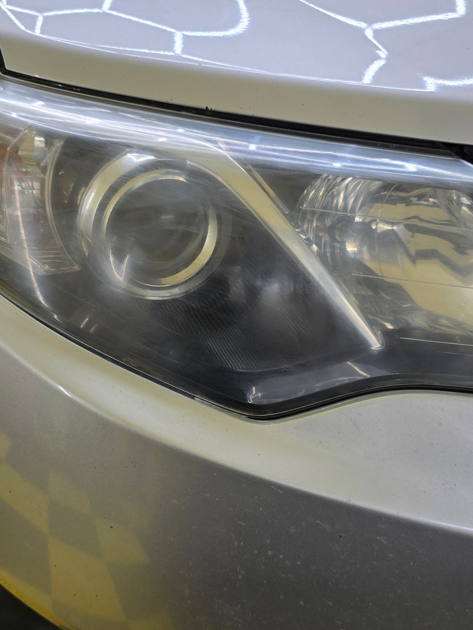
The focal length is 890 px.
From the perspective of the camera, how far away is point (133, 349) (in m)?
0.64

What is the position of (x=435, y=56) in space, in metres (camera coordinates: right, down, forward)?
(0.15, -0.20, 0.69)

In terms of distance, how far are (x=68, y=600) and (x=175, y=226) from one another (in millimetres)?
286

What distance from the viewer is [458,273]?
2.15ft

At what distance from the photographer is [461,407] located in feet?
2.00

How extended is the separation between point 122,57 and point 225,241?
166 millimetres

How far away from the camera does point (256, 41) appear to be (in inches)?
27.3

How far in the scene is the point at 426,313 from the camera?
25.5 inches

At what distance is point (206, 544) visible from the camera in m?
0.59

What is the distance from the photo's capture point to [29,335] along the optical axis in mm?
642

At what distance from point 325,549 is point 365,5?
1.46 feet

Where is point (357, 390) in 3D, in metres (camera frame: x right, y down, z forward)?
(0.09, 0.05, 0.62)

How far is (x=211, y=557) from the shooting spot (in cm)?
59

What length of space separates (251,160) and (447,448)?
250mm

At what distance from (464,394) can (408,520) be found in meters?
0.10

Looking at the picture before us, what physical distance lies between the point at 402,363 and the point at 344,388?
0.05m

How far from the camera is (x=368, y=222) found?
2.16 feet

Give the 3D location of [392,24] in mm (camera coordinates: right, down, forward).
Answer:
(125, -233, 724)
